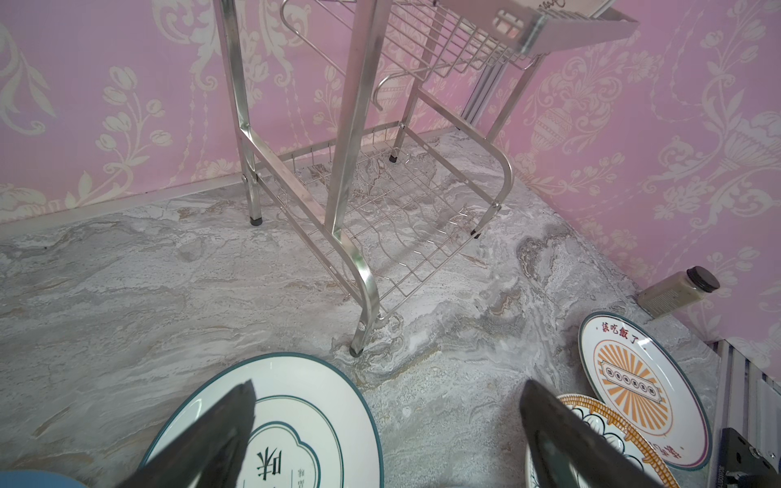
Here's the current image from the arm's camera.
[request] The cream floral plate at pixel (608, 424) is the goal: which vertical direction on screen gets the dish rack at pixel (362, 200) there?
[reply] Down.
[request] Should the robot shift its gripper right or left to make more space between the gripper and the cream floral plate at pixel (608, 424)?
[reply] Left.
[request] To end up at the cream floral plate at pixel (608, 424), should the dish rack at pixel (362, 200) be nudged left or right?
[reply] Right.
